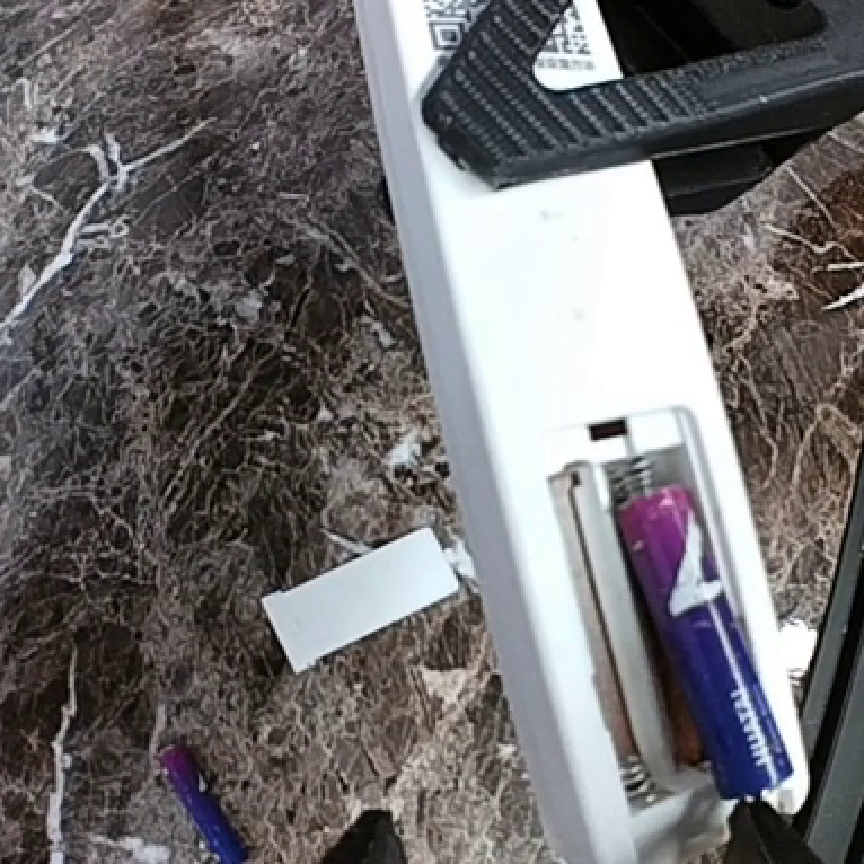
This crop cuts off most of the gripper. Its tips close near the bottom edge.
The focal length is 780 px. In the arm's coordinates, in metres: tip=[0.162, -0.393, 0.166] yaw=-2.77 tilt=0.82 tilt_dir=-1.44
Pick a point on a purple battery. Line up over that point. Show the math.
Purple battery: pixel (662, 529)
Where the gripper would land: (568, 841)
Gap right in the picture ≈ 0.009 m
Gap up in the picture ≈ 0.040 m
Picture right, in the arm's axes = (cos(yaw), sin(yaw)) = (cos(-2.77), sin(-2.77)) = (-0.932, -0.363)
Picture up, in the arm's axes = (-sin(yaw), cos(yaw)) = (0.363, -0.932)
Move = gap right × picture right + gap up × picture up = 0.009 × (-0.932, -0.363) + 0.040 × (0.363, -0.932) = (0.006, -0.041) m
Target = tip + move = (0.162, -0.393) + (0.006, -0.041) = (0.168, -0.434) m
Length of the move = √(0.006² + (-0.041)²) = 0.041 m
Lined up before the move (within 0.02 m)? 0.041 ≥ 0.02, so no
